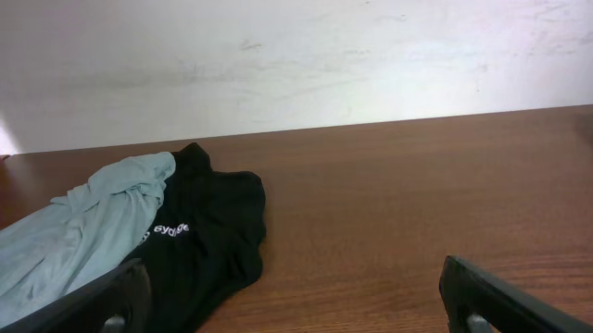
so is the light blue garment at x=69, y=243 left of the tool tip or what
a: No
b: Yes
b
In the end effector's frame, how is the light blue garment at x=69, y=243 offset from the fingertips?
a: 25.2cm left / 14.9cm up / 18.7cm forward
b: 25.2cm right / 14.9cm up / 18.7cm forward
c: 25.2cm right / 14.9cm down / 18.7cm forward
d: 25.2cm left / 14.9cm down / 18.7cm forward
d
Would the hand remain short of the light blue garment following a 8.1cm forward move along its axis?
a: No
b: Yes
b
